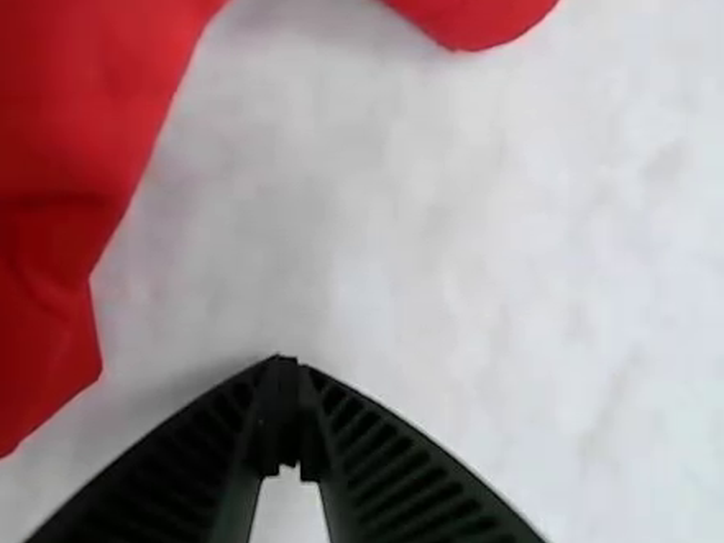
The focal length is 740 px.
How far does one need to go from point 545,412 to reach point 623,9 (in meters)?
0.070

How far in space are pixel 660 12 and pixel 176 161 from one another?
0.084 m

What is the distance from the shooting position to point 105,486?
95 mm

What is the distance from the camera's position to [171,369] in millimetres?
130

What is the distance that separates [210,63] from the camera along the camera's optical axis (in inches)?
4.79

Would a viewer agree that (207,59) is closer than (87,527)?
No

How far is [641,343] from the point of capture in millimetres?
134

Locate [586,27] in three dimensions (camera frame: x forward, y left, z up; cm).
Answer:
(12.4, -3.7, 4.0)

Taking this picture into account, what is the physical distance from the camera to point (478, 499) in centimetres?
9.5

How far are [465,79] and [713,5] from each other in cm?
4.2

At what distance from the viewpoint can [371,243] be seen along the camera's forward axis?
0.421ft

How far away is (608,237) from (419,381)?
41 mm

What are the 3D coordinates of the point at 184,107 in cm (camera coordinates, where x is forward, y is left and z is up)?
(12.3, 3.0, 2.7)

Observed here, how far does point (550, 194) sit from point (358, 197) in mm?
33

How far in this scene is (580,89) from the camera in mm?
126

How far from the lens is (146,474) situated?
9.7 centimetres

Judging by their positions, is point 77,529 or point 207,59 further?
point 207,59

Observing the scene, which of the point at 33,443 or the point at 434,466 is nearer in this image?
the point at 434,466

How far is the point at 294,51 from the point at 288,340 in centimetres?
4.9

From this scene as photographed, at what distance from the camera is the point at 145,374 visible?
130mm

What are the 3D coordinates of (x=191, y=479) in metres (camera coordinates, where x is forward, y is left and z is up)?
(0.097, 0.022, -0.027)
